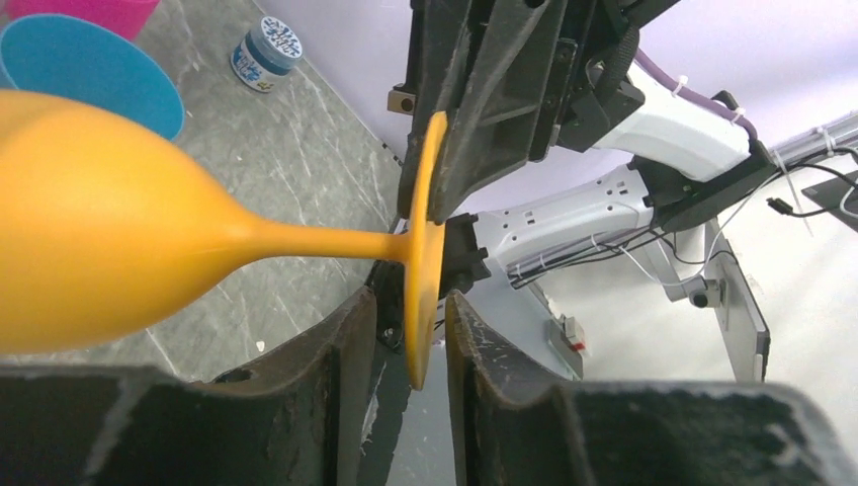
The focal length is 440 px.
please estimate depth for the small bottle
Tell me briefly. Depth: 522mm.
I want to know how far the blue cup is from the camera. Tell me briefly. It's 252mm away.
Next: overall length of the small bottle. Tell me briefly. Somewhere around 86mm.
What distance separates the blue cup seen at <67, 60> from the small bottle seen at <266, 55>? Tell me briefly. Estimated: 297mm.
